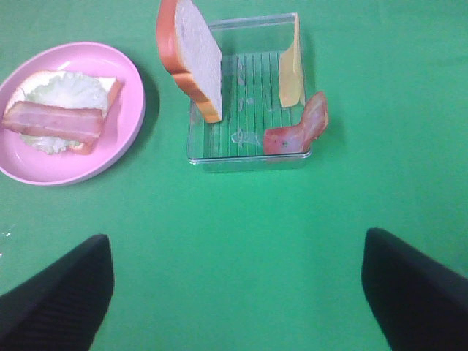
Q: Tell me the width of the bacon strip seen at column 30, row 118 in the real world.
A: about 0.040 metres
Q: Need the closer of the plate seen at column 30, row 166 and the bread seen at column 189, row 50 to the camera.
A: the bread
